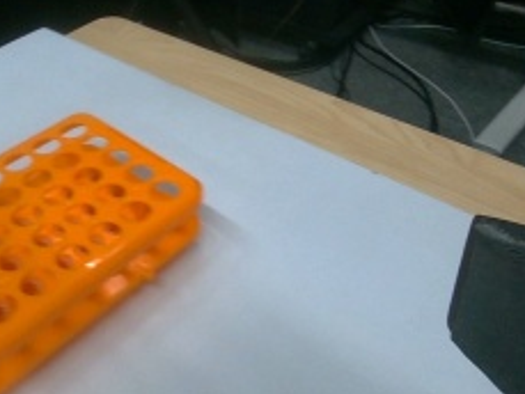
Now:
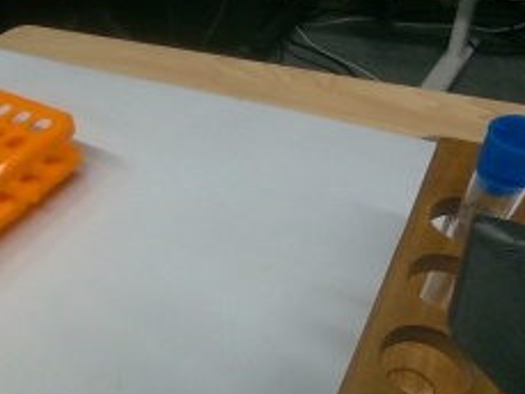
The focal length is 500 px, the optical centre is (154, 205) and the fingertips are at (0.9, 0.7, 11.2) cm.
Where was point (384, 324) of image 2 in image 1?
out of view
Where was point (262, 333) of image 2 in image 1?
out of view
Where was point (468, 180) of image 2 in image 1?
out of view
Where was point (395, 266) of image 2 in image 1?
out of view
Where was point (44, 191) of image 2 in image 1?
[159, 264]
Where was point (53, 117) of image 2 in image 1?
[180, 183]
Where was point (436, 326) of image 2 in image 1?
out of view
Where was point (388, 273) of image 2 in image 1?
out of view
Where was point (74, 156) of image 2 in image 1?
[194, 224]
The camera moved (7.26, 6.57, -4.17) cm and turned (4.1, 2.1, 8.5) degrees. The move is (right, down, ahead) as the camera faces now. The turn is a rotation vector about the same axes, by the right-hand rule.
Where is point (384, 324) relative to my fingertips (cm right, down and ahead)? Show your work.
In image 1: out of view, so can't triangulate
Estimated depth ~ 14.2 cm
Right of the camera = (x - centre x) * depth / focal length = (384 - 154) * 14.2 / 500 = 6.5 cm
Down from the camera = (y - centre y) * depth / focal length = (324 - 205) * 14.2 / 500 = 3.4 cm
Offset = (right, down, depth) - fingertips = (6.5, 3.4, 14.2) - (0.9, 0.7, 11.2) = (5.6, 2.7, 3.0) cm
Is that point where the fingertips would close? no
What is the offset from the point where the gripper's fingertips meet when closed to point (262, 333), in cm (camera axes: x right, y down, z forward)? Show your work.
In image 1: out of view, so can't triangulate
Estimated depth ~ 24.3 cm
Right of the camera = (x - centre x) * depth / focal length = (262 - 154) * 24.3 / 500 = 5.2 cm
Down from the camera = (y - centre y) * depth / focal length = (333 - 205) * 24.3 / 500 = 6.2 cm
Offset = (right, down, depth) - fingertips = (5.2, 6.2, 24.3) - (0.9, 0.7, 11.2) = (4.3, 5.5, 13.1) cm
Is that point where the fingertips would close? no
